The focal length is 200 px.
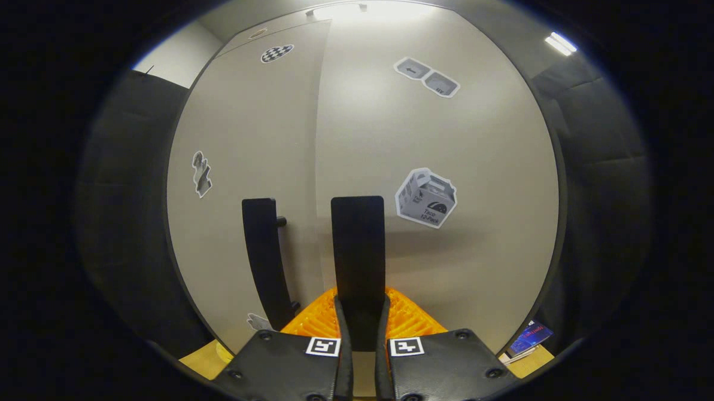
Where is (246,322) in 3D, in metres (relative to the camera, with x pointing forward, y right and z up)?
(0.170, -0.147, -0.178)

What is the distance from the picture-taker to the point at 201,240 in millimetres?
167

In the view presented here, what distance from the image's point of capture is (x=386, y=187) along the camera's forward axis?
13.5cm

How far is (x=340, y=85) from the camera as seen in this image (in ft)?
0.449

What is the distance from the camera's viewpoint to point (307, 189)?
15.1cm

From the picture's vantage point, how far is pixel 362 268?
10.2cm

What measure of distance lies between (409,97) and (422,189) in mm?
87

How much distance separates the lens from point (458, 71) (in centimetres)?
12.7

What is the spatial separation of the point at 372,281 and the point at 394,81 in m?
0.174

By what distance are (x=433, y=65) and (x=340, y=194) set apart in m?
0.165

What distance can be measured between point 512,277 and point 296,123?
0.254 m

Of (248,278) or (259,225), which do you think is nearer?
(259,225)

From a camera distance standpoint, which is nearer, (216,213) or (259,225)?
(259,225)

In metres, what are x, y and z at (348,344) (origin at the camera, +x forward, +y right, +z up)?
(0.060, -0.005, -0.070)

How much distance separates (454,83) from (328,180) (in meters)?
0.152

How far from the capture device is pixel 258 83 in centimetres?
15.4

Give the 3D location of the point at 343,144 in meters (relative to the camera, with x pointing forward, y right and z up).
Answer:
(0.137, -0.010, 0.047)

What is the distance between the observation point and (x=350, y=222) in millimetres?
102

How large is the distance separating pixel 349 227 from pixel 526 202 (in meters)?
0.155

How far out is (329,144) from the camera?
13.8 cm
